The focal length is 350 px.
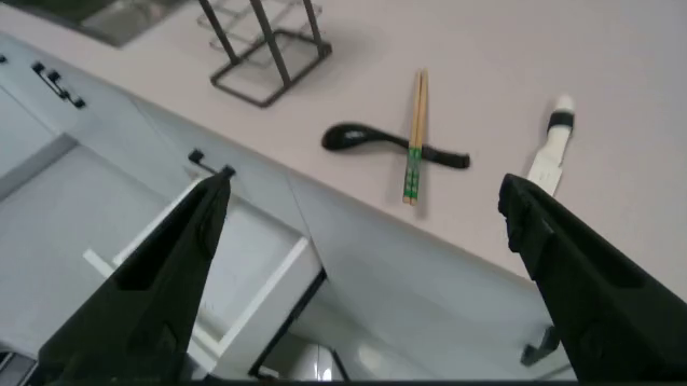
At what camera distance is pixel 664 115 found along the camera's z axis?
1.279 feet

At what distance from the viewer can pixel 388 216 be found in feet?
1.174

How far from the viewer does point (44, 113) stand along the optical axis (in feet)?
4.821

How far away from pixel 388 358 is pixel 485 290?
2.094 feet

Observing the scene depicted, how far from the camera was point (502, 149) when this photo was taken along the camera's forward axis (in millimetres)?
387

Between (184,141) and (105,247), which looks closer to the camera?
(184,141)

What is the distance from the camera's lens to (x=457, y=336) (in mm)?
585

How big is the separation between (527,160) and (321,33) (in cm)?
37.4

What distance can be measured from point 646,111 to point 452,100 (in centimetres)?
21.2

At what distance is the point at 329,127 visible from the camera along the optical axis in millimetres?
412

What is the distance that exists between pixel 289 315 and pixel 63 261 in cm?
114.7

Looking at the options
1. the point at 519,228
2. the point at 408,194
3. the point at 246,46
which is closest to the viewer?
the point at 519,228

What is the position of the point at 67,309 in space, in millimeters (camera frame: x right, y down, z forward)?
(-993, 420, 1243)

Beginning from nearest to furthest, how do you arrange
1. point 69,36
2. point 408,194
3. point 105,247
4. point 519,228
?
point 519,228
point 408,194
point 69,36
point 105,247

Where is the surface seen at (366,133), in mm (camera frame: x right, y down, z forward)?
(24, -66, 388)

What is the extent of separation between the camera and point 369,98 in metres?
0.461

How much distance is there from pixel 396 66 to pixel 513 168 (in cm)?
22.4

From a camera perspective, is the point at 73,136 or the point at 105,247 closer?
the point at 105,247

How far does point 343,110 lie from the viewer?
17.84 inches

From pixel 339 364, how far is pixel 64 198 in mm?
1389

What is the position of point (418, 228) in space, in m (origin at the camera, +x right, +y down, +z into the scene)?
(0.072, 0.035, 0.343)

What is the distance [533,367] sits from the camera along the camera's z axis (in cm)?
50.2

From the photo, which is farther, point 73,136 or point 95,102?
point 73,136
